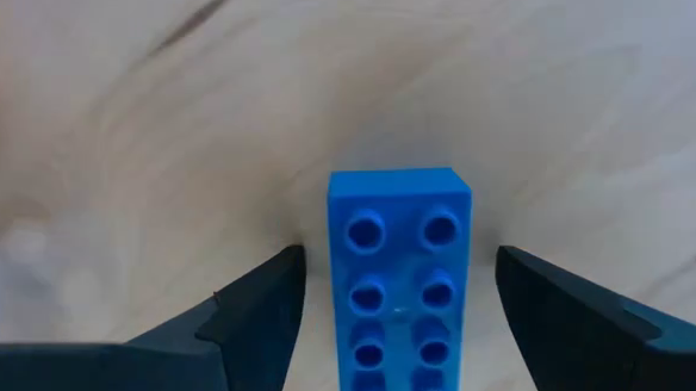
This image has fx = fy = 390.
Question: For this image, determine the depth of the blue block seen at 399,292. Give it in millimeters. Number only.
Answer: 91

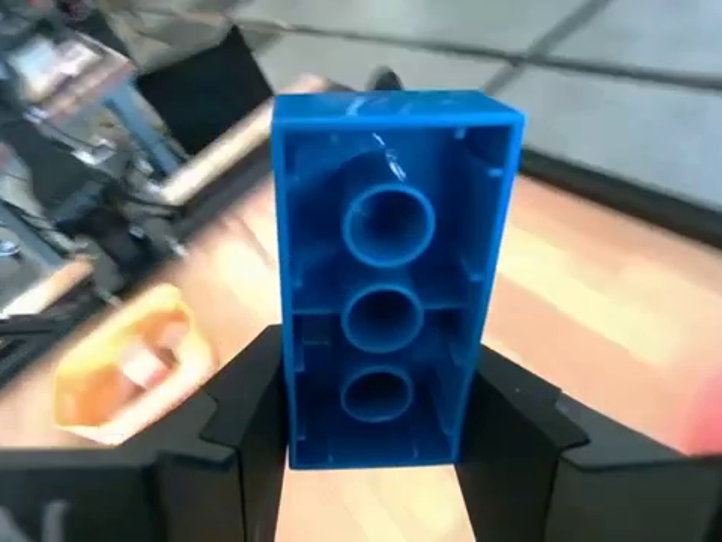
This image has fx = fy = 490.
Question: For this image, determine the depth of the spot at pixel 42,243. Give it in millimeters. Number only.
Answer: 1729

